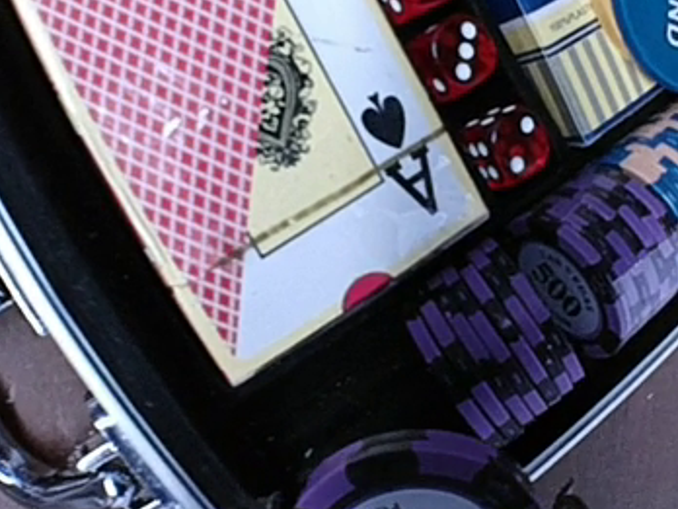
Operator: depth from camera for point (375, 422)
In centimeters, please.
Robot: 15.8 centimeters.
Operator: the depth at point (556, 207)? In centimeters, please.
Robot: 14.2 centimeters.
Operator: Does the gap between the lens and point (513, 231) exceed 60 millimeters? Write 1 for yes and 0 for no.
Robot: 1
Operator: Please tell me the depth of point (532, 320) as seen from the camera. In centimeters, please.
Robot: 12.8 centimeters.
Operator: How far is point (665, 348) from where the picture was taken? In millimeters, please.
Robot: 152 millimeters.
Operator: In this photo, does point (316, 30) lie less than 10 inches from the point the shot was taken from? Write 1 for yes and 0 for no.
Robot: 1
